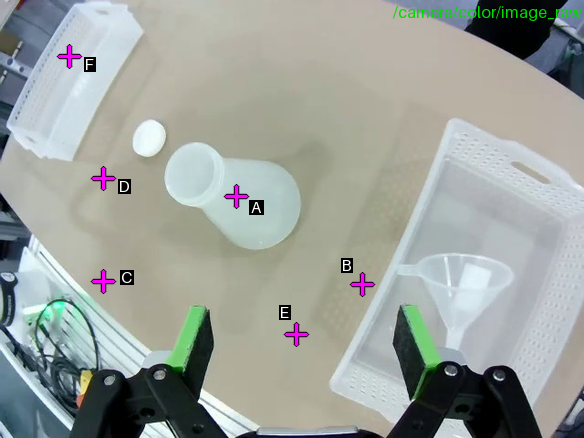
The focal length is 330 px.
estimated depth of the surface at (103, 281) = 0.44 m
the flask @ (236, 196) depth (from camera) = 0.27 m
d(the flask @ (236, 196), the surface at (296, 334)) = 0.19 m
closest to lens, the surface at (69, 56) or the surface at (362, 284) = the surface at (362, 284)
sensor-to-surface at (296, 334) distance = 0.37 m
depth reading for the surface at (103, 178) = 0.47 m
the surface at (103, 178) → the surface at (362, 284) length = 0.42 m
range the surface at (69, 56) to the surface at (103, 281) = 0.48 m
